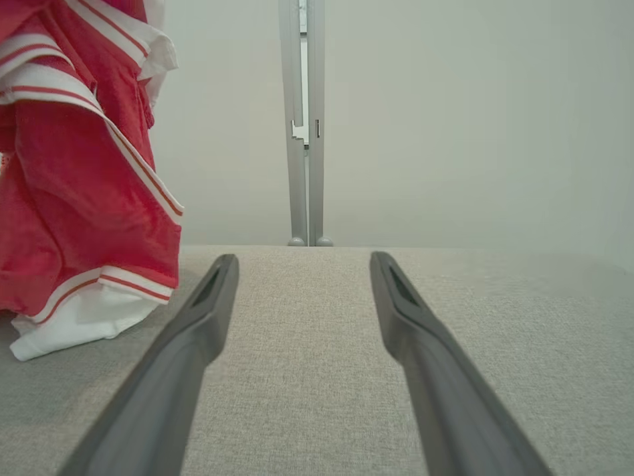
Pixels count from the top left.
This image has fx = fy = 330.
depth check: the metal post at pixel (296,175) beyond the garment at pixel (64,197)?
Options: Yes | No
Yes
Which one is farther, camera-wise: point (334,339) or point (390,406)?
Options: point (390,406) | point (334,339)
point (334,339)
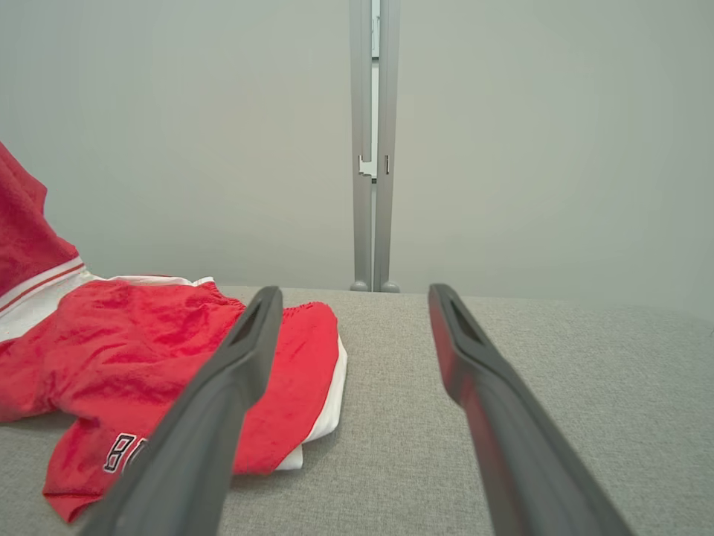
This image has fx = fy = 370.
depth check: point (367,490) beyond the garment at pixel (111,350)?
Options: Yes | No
No
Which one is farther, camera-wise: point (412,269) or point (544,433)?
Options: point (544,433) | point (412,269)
point (412,269)
